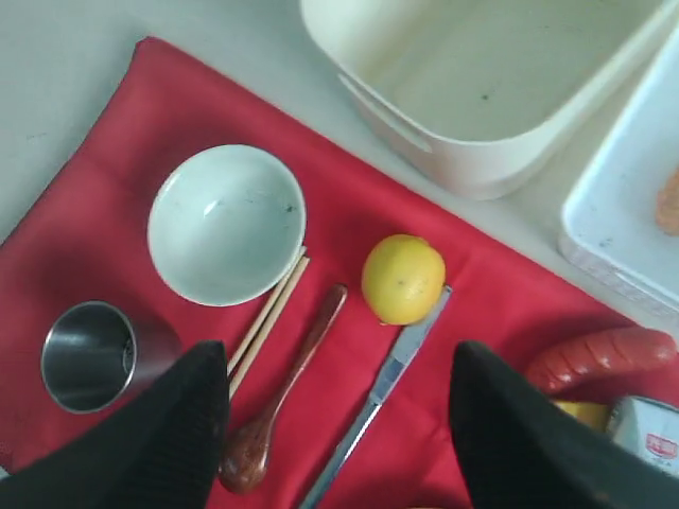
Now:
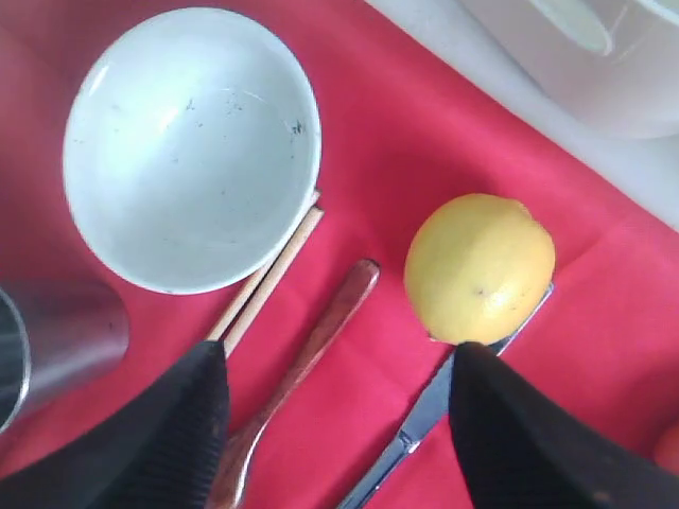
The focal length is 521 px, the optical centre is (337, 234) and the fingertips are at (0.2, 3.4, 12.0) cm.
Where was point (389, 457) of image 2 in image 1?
[365, 414]
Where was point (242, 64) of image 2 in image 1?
[253, 174]
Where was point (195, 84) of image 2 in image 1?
[224, 188]
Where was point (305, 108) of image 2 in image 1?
[293, 196]
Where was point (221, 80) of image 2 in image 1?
[239, 185]
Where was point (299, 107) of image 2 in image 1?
[290, 196]
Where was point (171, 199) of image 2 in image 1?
[210, 259]
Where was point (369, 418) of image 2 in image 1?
[349, 389]
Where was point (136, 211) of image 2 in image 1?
[191, 264]
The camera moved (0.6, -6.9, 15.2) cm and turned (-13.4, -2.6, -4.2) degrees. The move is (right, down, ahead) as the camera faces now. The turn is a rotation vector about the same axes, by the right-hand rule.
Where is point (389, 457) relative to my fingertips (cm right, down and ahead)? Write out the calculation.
Match in image 1: (365, 414)
Lens distortion: small
With the camera's turn undone = (365, 414) rotated by (13.4, 2.6, 4.2) degrees = (379, 288)
Parallax in y = 288 − 457 = -169 px
Pixels from centre = 288 − 234 = 54 px
Depth = (focal length × move down − pixels from centre × move ahead) ÷ parallax = (521 × (-6.9) − 54 × 15.2) ÷ (-169) = (-3594.9 − 820.8) ÷ (-169) = -4415.7 ÷ (-169) = 26.1 cm
Right of the camera = (x − centre x) × depth ÷ focal length = (389 − 337) × 26.1 ÷ 521 = 2.6 cm
Down from the camera = (y − centre y) × depth ÷ focal length = (457 − 234) × 26.1 ÷ 521 = 11.2 cm
From the fingertips = (right, down, depth) − fingertips = (2.6, 11.2, 26.1) − (0.2, 3.4, 12.0) = (2.4, 7.8, 14.1) cm
Is that point where the fingertips would close? no
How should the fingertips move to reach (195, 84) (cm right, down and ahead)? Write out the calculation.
Match in image 1: (224, 188)
Lens distortion: small
With the camera's turn undone = (224, 188) rotated by (13.4, 2.6, 4.2) degrees = (252, 53)
Parallax in x = 252 − 195 = 57 px
Pixels from centre = 252 − 337 = -85 px
Depth = (focal length × move right − pixels from centre × move ahead) ÷ parallax = (521 × 0.6 − (-85) × 15.2) ÷ 57 = (312.6 − (-1292)) ÷ 57 = 1604.6 ÷ 57 = 28.2 cm
Right of the camera = (x − centre x) × depth ÷ focal length = (195 − 337) × 28.2 ÷ 521 = -7.7 cm
Down from the camera = (y − centre y) × depth ÷ focal length = (84 − 234) × 28.2 ÷ 521 = -8.1 cm
From the fingertips = (right, down, depth) − fingertips = (-7.7, -8.1, 28.2) − (0.2, 3.4, 12.0) = (-7.9, -11.5, 16.2) cm
Is that point where the fingertips would close? no
